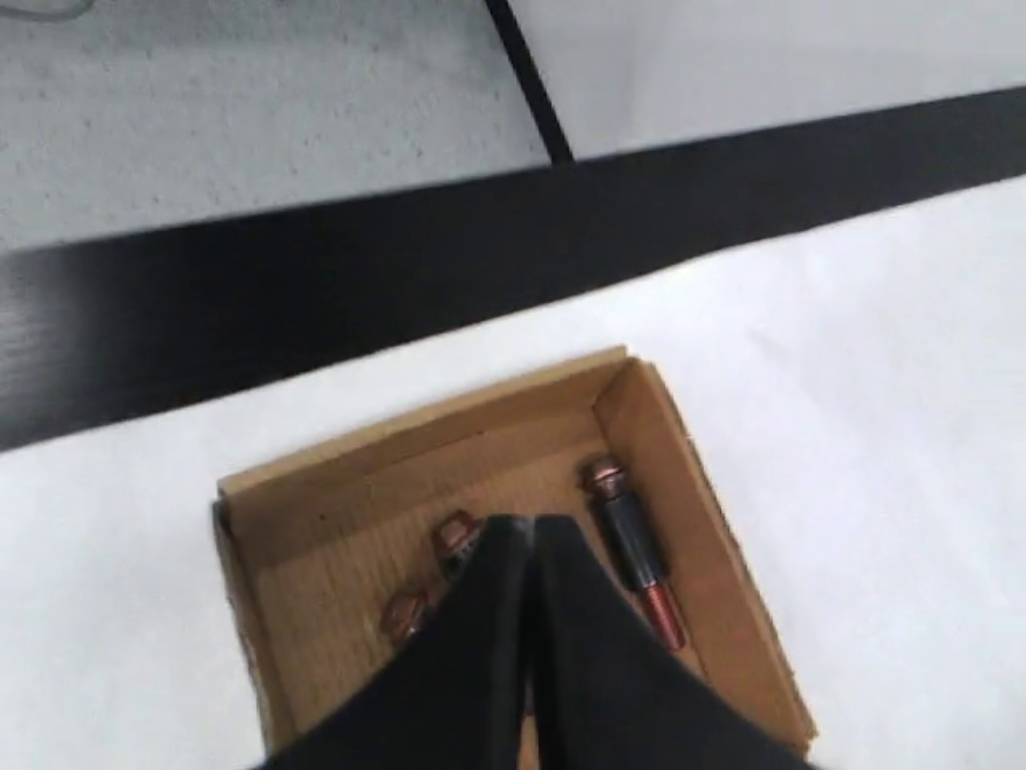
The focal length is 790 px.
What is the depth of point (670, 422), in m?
0.299
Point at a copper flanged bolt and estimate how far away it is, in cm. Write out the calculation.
Position in the image: (457, 533)
Edge pixels: (438, 558), (474, 517)
Span in the image = sqrt((474 - 438)**2 + (558 - 517)**2) = 55 px
True span ~ 2.0 cm
Depth = focal length * true span / span in the image = 790 * 2.0 / 55 = 28.7 cm
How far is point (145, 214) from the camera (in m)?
1.048
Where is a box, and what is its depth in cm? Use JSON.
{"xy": [323, 528], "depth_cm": 28.6}
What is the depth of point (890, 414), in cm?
39.0
